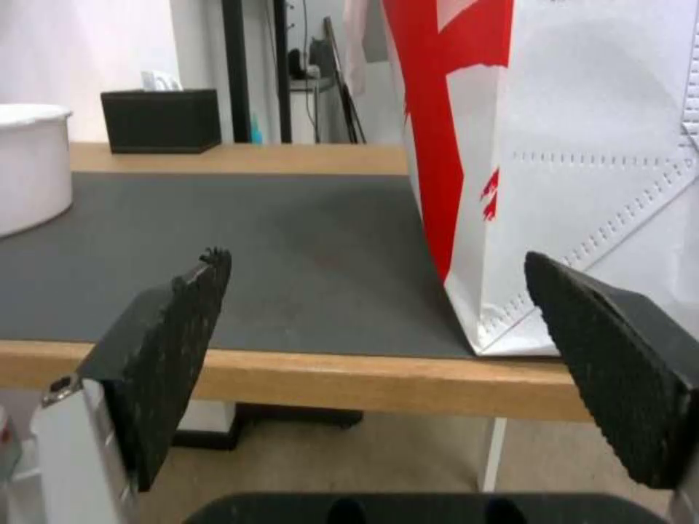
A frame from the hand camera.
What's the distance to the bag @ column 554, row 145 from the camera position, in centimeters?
21.5
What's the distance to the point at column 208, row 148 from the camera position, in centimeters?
81.6
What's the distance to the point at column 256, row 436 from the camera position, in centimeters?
122.2
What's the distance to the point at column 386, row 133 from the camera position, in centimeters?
312.6
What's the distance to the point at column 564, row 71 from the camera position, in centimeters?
20.6
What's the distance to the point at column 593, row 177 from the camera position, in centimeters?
21.6
